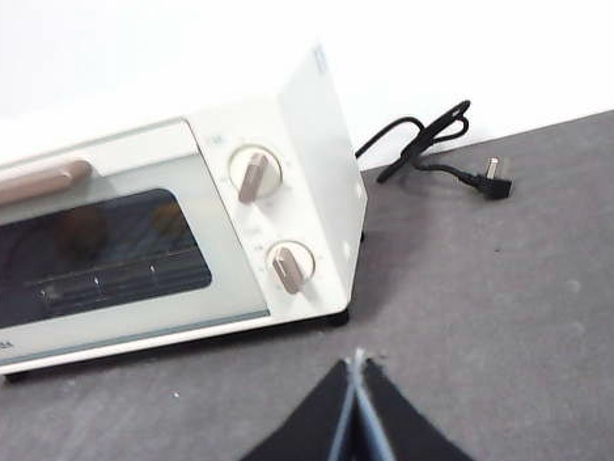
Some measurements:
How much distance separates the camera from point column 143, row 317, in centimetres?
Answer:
roughly 49.1 centimetres
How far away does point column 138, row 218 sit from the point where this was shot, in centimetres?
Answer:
roughly 44.7 centimetres
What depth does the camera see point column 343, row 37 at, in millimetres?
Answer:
roughly 709 millimetres
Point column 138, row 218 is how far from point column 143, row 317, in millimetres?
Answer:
roughly 91 millimetres
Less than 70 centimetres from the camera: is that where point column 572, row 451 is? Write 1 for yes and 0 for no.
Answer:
1
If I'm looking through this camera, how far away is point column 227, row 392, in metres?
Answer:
roughly 0.452 metres
